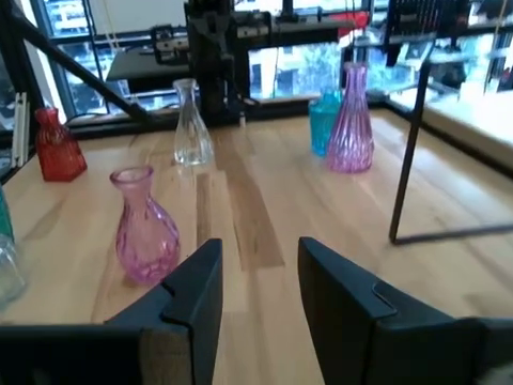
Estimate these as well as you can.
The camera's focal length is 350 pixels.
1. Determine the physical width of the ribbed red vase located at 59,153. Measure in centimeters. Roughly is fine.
6
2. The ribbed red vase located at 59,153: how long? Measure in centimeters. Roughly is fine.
11
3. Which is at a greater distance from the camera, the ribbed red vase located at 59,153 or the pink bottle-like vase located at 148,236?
ribbed red vase
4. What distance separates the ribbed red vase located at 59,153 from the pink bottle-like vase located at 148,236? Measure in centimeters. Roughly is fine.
32
